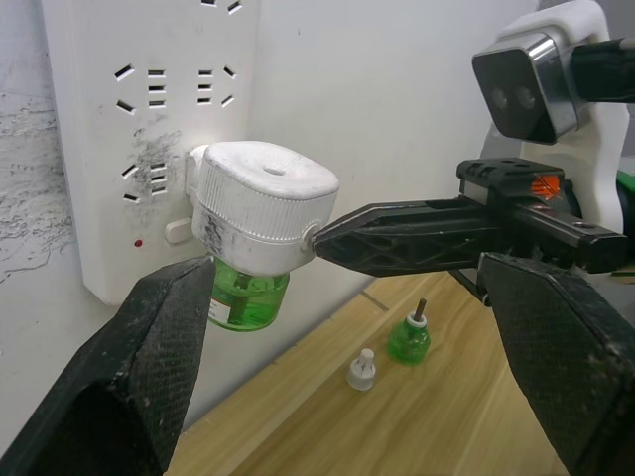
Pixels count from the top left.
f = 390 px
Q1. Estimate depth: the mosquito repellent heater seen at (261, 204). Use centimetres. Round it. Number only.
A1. 14

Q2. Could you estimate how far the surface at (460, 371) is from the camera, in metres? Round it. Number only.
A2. 0.44

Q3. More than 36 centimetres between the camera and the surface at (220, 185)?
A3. no

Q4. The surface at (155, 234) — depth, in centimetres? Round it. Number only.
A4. 19

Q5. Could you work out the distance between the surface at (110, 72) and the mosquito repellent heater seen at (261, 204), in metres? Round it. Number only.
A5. 0.07

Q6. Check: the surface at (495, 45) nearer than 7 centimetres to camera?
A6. no

